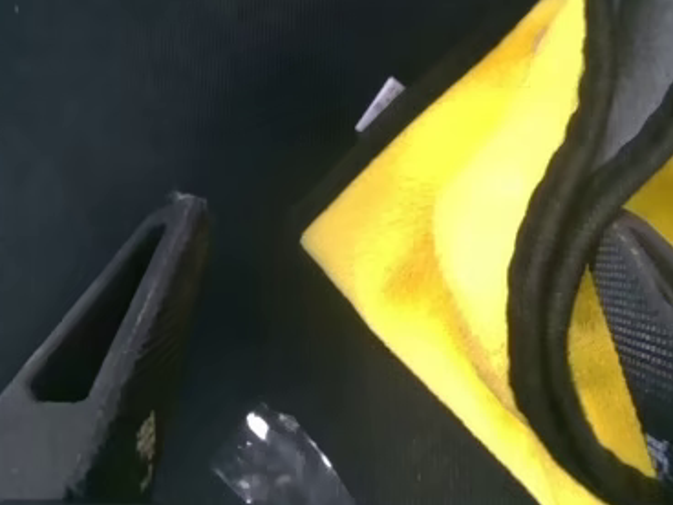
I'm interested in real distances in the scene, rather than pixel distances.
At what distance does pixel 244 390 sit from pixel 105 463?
14.9 centimetres

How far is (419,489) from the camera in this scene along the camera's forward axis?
201 millimetres

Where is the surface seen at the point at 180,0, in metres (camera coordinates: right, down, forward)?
(-0.070, -0.112, 0.265)

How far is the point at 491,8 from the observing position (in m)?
0.232

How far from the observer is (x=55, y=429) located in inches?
3.01

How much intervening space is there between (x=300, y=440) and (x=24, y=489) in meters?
0.151

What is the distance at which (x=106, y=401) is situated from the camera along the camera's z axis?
0.080 meters

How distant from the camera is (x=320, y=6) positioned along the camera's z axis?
0.249 m

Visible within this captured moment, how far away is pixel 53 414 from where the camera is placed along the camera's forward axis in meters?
0.078

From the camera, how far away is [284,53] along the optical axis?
0.248 metres

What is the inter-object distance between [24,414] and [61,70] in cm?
23.5

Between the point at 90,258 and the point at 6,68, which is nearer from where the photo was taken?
the point at 90,258

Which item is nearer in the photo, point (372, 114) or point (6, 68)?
point (372, 114)

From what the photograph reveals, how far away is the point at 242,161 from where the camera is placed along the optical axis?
0.793 feet

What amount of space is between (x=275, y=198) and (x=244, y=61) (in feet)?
0.209

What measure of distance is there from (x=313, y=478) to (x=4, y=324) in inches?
5.74

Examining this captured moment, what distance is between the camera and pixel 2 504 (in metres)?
0.066

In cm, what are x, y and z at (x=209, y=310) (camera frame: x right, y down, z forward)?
(-4.9, 2.2, 23.1)

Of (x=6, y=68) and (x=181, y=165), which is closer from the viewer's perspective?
(x=181, y=165)

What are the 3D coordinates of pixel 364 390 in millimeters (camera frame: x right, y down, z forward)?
(10, 49, 212)

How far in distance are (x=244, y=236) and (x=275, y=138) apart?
42mm
